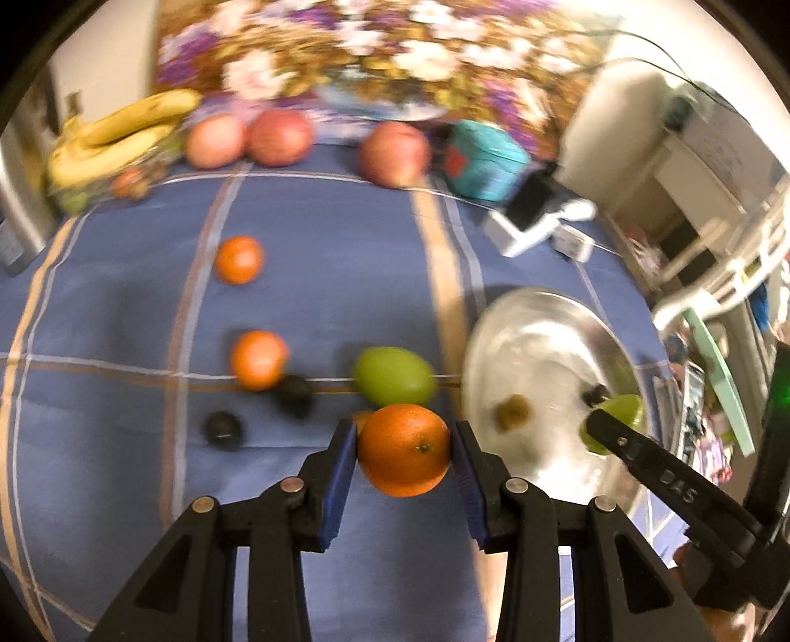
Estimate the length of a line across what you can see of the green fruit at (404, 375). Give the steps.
True size: about 4.9 cm
Endpoints: (354, 377), (433, 374)
Apparent size = sqrt((433 - 354)^2 + (377 - 374)^2) = 79 px
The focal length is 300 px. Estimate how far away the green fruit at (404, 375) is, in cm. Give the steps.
Depth = focal length * true size / apparent size = 300 * 4.9 / 79 = 18.6 cm
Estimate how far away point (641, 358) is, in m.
0.325
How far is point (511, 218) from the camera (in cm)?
29.3
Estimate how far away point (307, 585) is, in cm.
13.4
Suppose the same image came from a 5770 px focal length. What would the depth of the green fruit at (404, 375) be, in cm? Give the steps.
Depth = focal length * true size / apparent size = 5770 * 4.9 / 79 = 357.9 cm
